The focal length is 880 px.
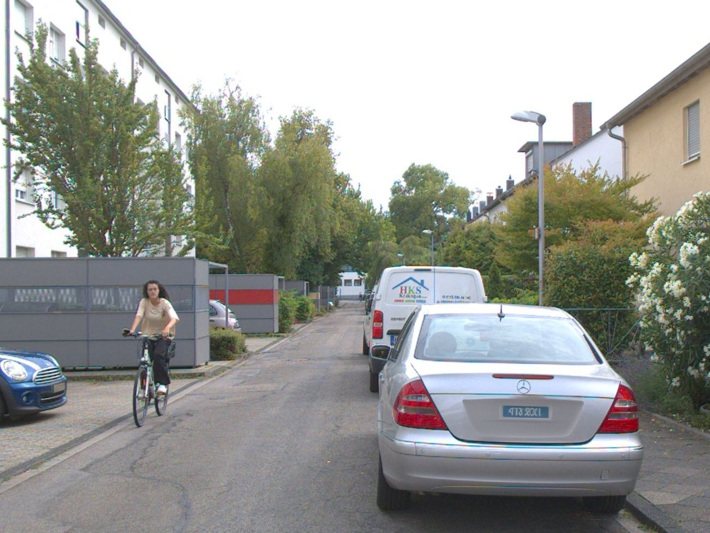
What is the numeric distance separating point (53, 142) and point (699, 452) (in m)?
20.6

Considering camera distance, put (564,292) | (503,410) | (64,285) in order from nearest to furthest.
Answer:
(503,410), (564,292), (64,285)

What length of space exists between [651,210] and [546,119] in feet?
16.2

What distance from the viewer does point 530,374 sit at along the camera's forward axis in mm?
5403

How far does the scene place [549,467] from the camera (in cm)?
528

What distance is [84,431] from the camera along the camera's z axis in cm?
1092

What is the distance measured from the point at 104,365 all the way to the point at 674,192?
525 inches

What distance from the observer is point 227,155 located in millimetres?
49369

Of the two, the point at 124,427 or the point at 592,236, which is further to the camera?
the point at 592,236

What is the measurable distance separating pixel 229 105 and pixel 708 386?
4123 cm

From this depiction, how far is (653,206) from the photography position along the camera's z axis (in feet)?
63.1

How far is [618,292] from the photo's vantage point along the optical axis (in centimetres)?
1488

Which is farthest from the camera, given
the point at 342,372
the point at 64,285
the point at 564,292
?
the point at 64,285

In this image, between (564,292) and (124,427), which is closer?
(124,427)

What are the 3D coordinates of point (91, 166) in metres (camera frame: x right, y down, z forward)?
(-6.56, -2.38, 22.62)

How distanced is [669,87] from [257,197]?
30.8 metres

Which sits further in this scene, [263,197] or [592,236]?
[263,197]

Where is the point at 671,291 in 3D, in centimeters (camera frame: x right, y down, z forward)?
(325, 24, 889)

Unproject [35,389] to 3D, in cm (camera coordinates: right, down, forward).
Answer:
(-410, 152, 1163)

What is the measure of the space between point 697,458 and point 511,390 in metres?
3.25

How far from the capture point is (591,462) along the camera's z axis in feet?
17.5

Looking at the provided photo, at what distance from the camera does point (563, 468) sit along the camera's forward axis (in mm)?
5292

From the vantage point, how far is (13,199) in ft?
101
